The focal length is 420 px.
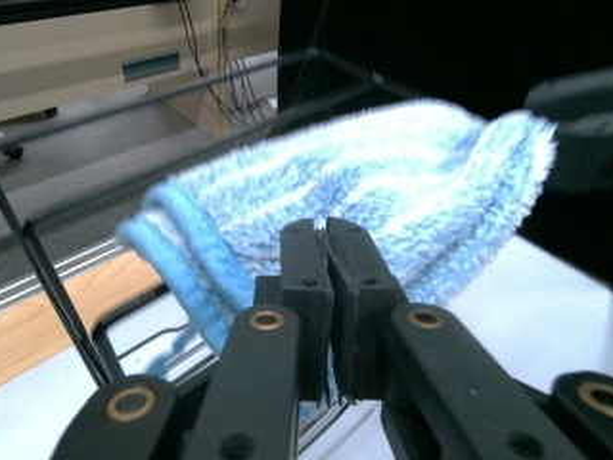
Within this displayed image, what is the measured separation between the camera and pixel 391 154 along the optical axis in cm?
12.7

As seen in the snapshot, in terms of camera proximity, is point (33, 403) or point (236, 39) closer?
point (33, 403)

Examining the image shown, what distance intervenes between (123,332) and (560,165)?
37.5cm

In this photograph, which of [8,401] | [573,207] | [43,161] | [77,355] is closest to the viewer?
[8,401]

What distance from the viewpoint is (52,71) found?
113.8 centimetres

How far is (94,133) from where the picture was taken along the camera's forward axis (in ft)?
5.42

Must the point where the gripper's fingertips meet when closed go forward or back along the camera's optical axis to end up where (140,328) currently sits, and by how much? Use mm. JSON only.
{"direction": "forward", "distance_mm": 278}

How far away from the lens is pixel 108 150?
158.7 cm

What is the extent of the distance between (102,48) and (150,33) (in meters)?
0.16

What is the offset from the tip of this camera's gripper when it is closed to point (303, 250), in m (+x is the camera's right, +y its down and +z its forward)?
(-0.003, -0.002, -0.023)

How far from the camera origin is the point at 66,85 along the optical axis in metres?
1.18

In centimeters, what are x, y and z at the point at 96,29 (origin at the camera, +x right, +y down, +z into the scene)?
(-61.4, -58.6, 116.0)

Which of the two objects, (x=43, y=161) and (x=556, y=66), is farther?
(x=43, y=161)

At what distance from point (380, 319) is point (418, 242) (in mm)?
42

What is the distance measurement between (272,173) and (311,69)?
137.6 centimetres

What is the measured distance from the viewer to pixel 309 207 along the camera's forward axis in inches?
4.27

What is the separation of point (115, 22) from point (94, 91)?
0.22 m

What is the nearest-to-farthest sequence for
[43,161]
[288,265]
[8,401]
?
[288,265]
[8,401]
[43,161]

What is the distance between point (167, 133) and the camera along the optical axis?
1.73 meters

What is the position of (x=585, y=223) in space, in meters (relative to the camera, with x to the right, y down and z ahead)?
(0.654, -0.016, 1.026)

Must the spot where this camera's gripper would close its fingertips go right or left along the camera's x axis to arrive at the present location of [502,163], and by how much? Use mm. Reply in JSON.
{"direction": "right", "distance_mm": 54}

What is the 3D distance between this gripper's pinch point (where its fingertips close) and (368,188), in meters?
0.02

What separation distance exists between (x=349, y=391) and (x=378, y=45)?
1.46 metres

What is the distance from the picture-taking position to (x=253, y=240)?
0.10 meters

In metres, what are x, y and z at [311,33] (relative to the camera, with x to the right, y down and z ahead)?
(0.013, -0.627, 1.324)

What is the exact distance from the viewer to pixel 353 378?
0.08 m

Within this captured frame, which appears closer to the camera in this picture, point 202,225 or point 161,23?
point 202,225
